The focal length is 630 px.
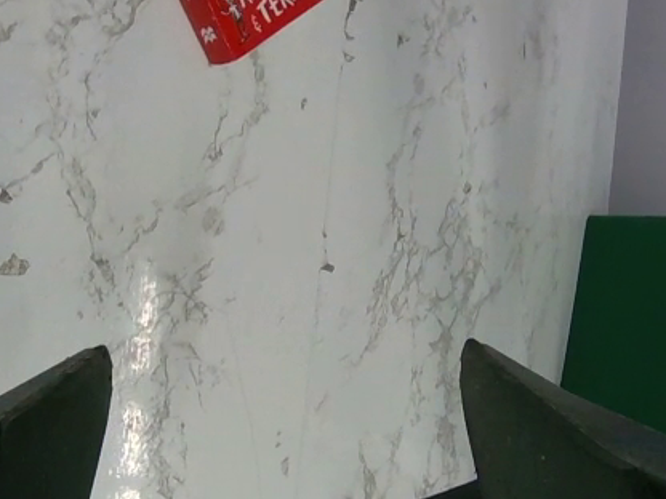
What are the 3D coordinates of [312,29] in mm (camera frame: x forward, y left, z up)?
(330, 11, 113)

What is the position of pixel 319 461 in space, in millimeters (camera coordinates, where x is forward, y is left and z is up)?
(351, 8, -121)

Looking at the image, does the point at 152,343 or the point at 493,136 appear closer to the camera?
the point at 152,343

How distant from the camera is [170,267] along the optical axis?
264 mm

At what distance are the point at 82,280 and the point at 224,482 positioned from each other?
12.6 cm

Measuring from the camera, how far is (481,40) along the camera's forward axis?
47.8cm

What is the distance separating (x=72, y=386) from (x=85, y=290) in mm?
122

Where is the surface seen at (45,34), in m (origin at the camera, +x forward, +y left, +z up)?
(0.218, 0.102, 0.076)

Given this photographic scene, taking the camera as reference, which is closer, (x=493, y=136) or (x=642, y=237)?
(x=493, y=136)

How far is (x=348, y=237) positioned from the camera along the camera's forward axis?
36.2cm

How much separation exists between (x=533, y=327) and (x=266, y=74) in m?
0.393

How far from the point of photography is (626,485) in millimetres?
76

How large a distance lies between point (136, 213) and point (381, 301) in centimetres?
18.5

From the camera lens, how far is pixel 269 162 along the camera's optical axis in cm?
30.9

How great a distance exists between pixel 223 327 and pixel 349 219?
0.356 feet

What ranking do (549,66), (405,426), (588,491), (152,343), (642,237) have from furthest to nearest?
(642,237), (549,66), (405,426), (152,343), (588,491)

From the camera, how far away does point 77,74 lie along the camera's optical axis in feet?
0.747

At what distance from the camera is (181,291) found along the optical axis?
270 millimetres

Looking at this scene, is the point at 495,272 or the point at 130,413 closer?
the point at 130,413

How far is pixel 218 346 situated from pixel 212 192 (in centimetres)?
7.1

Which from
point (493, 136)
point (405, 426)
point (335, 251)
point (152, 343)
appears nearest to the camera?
point (152, 343)

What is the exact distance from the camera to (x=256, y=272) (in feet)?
1.003

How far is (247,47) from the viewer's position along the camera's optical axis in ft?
0.888
